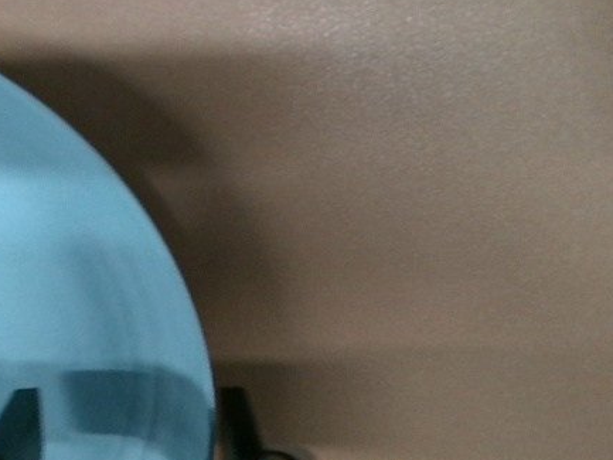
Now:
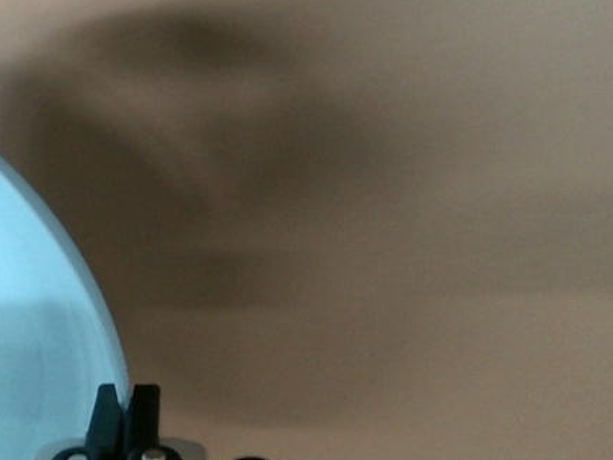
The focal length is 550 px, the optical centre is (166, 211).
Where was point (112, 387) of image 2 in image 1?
on the gripper
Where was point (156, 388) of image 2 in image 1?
on the gripper
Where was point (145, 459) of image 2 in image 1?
on the gripper
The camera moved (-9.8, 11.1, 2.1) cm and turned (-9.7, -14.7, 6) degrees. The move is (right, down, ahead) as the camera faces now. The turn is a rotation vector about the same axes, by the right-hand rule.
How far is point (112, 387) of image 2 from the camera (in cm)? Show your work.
Match in image 1: it moves with the camera, so can't triangulate
Depth by eye ≈ 15.3 cm
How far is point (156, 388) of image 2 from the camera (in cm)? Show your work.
Match in image 1: it moves with the camera, so can't triangulate
Depth by eye ≈ 15.6 cm
